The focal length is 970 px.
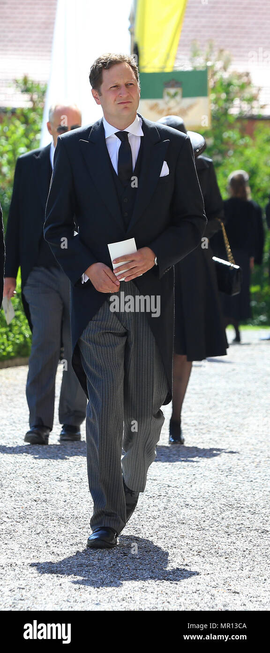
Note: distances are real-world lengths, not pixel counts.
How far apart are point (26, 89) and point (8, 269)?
15.0m

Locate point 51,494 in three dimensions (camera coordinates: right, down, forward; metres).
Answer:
(-0.43, 0.86, 5.00)

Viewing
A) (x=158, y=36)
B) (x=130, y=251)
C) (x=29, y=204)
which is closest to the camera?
(x=130, y=251)

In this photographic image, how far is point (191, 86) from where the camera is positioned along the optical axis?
9992 mm

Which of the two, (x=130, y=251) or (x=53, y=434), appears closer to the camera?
(x=130, y=251)

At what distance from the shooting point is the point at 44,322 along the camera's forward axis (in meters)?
6.46

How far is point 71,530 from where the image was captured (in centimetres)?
433

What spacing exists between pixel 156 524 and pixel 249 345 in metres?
9.76

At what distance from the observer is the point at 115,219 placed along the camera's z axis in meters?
3.95

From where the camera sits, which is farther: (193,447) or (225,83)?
(225,83)

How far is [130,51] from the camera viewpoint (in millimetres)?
9656

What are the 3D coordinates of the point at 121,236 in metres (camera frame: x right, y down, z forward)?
(-0.06, -0.37, 3.97)

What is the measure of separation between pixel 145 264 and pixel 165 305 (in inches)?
10.6

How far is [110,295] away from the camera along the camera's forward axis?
3961mm

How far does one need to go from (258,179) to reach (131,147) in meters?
15.9

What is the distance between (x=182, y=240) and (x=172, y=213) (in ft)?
0.61

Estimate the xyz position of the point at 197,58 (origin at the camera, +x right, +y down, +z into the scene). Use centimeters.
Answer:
(135, -579, 2100)

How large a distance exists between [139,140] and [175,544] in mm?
1716

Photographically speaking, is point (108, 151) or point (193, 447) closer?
point (108, 151)

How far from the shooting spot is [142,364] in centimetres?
404

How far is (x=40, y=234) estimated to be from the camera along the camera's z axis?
6.41 m

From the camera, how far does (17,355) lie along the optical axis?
10945mm
